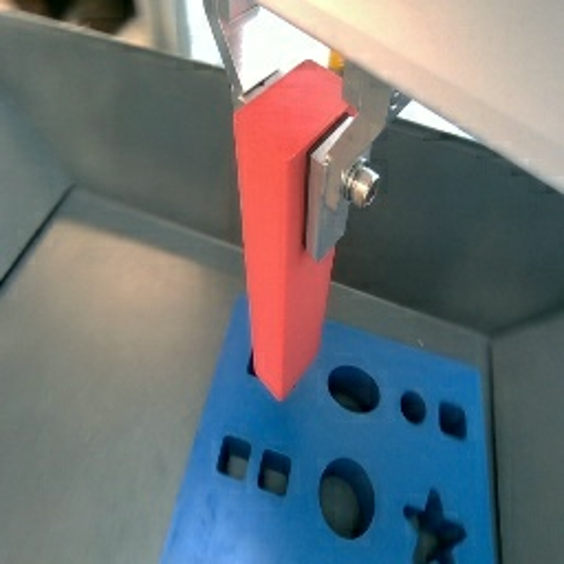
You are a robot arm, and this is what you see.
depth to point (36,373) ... 34.1 cm
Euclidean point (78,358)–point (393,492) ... 31.2 cm
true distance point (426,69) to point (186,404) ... 31.4 cm
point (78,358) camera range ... 35.0 cm
